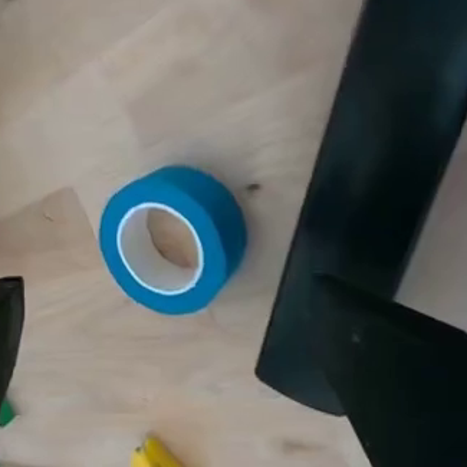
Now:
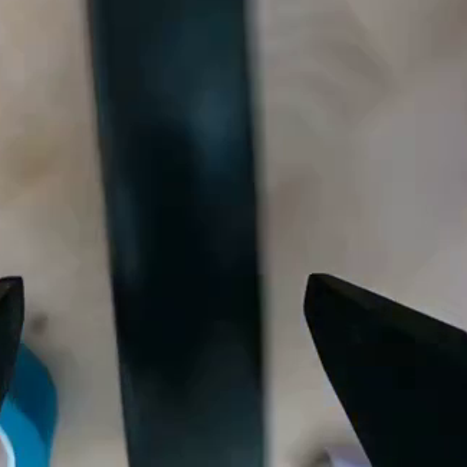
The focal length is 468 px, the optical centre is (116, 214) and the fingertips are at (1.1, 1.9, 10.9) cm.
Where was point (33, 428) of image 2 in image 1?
[216, 232]
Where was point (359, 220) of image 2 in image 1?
out of view
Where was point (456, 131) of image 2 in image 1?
out of view
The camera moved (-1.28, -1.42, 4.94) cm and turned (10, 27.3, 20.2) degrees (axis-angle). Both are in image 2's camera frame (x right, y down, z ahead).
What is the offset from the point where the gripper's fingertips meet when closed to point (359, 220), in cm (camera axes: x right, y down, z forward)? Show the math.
Match in image 1: out of view, so can't triangulate
Depth ≈ 13.9 cm
Right of the camera = (x − centre x) × depth ÷ focal length = (359 − 116) × 13.9 ÷ 468 = 7.2 cm
Down from the camera = (y − centre y) × depth ÷ focal length = (220 − 214) × 13.9 ÷ 468 = 0.2 cm
From the fingertips = (right, down, depth) − fingertips = (7.2, 0.2, 13.9) − (1.1, 1.9, 10.9) = (6.1, -1.7, 3.0) cm
Between the fingers? no
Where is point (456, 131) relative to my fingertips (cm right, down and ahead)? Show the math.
Match in image 1: out of view, so can't triangulate
Depth ≈ 13.1 cm
Right of the camera = (x − centre x) × depth ÷ focal length = (456 − 116) × 13.1 ÷ 468 = 9.5 cm
Down from the camera = (y − centre y) × depth ÷ focal length = (131 − 214) × 13.1 ÷ 468 = -2.3 cm
From the fingertips = (right, down, depth) − fingertips = (9.5, -2.3, 13.1) − (1.1, 1.9, 10.9) = (8.4, -4.2, 2.2) cm
Between the fingers? no
